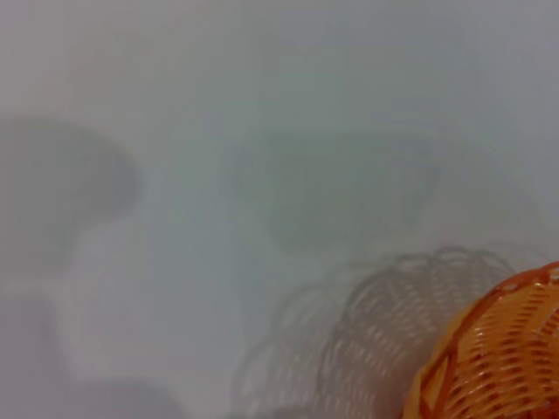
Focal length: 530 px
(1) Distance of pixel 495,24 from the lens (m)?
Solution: 0.333 meters.
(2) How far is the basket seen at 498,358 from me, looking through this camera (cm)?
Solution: 22.9 centimeters.
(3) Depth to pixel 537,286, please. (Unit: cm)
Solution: 21.9 centimeters.
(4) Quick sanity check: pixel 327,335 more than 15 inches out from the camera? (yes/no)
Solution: No.
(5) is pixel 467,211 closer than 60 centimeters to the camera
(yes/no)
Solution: Yes.
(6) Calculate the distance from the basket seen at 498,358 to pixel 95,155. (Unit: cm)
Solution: 18.2 centimeters.
